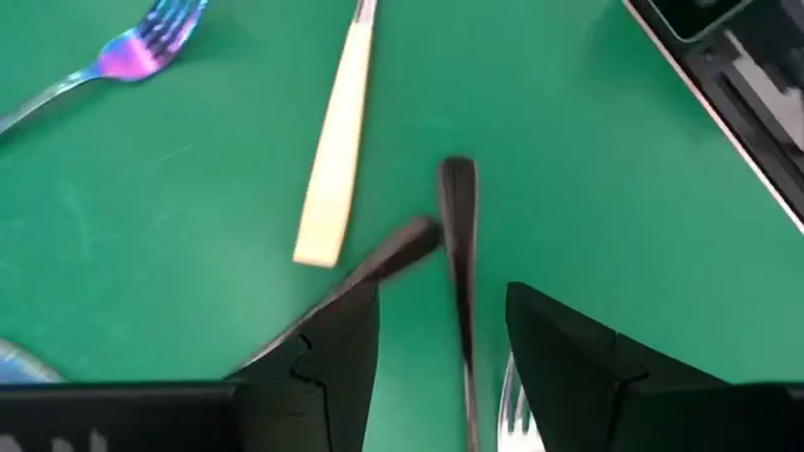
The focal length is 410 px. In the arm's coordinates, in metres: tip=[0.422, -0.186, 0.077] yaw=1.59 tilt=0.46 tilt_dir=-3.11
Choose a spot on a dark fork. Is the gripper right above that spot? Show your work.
Dark fork: at (459, 251)
Spot straight below the gripper: (431, 291)
Gap right in the picture ≈ 0.012 m
Gap up in the picture ≈ 0.017 m
Picture right, in the arm's axes = (cos(yaw), sin(yaw)) = (cos(1.59), sin(1.59)) = (-0.019, 1.000)
Picture up, in the arm's axes = (-sin(yaw), cos(yaw)) = (-1.000, -0.019)
Move = gap right · picture right + gap up · picture up = 0.012 · (-0.019, 1.000) + 0.017 · (-1.000, -0.019) = (-0.017, 0.012) m
Goal = tip + move = (0.422, -0.186) + (-0.017, 0.012) = (0.405, -0.174) m
Length of the move = √((-0.017)² + 0.012²) = 0.021 m
Lined up (within 0.02 m)? 0.021 ≥ 0.02, so no
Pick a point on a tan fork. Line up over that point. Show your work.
Tan fork: at (336, 143)
Spot straight below the gripper: (431, 291)
Gap right in the picture ≈ -0.042 m
Gap up in the picture ≈ 0.064 m
Picture right, in the arm's axes = (cos(yaw), sin(yaw)) = (cos(1.59), sin(1.59)) = (-0.019, 1.000)
Picture up, in the arm's axes = (-sin(yaw), cos(yaw)) = (-1.000, -0.019)
Move = gap right · picture right + gap up · picture up = -0.042 · (-0.019, 1.000) + 0.064 · (-1.000, -0.019) = (-0.063, -0.043) m
Goal = tip + move = (0.422, -0.186) + (-0.063, -0.043) = (0.359, -0.229) m
Length of the move = √((-0.063)² + (-0.043)²) = 0.076 m
Lined up before moving (within 0.02 m)? 0.076 ≥ 0.02, so no
